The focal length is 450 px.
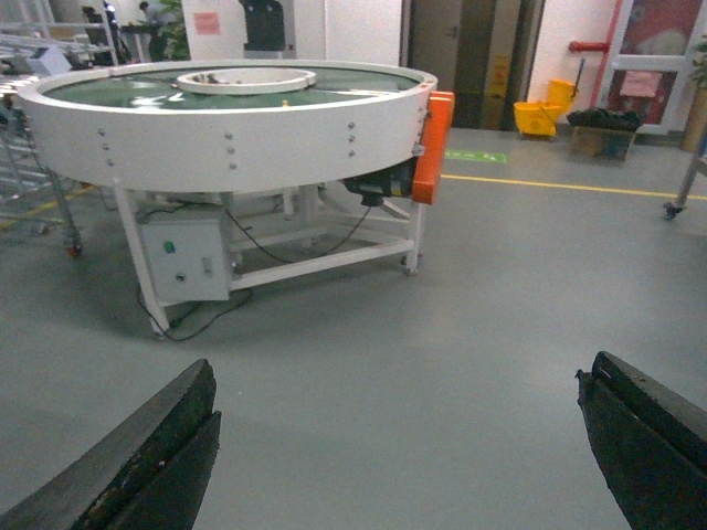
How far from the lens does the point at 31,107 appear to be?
1414mm

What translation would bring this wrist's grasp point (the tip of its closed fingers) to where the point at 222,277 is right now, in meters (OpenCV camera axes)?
(-0.507, -0.009, 1.494)

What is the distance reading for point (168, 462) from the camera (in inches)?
3.12

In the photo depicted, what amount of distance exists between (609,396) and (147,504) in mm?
90

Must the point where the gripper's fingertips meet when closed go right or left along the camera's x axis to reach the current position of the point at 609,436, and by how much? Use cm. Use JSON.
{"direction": "right", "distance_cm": 4.5}

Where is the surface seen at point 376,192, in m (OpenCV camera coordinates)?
(0.053, -0.328, 1.806)

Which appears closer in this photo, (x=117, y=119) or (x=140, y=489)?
(x=140, y=489)

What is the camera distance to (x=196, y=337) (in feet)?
5.606

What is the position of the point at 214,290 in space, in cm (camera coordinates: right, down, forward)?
(-53.3, 6.1, 161.8)

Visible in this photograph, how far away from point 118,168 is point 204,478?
147.2cm

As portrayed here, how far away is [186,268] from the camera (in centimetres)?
155.9

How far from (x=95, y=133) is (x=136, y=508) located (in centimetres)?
152.0

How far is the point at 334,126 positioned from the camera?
1.382 meters

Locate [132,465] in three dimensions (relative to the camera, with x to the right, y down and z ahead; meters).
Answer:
(-0.036, 0.030, 0.070)

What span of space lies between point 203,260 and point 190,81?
91.3 cm

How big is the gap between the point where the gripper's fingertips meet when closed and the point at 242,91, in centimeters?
186.7

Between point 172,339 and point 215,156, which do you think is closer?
point 215,156

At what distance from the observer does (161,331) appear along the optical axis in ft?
5.505

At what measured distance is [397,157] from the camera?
161.1cm

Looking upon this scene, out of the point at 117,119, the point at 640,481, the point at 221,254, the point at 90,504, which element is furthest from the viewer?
the point at 221,254

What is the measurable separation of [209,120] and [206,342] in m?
0.824

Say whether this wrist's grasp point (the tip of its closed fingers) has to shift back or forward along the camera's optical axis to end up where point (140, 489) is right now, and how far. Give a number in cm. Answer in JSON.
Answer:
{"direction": "back", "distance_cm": 2.9}

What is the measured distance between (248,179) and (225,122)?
17.4 cm

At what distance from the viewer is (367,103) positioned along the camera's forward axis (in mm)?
1424

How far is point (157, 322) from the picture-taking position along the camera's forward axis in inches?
65.17

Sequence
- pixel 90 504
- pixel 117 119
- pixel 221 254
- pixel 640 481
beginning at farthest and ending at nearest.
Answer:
pixel 221 254 > pixel 117 119 > pixel 640 481 > pixel 90 504
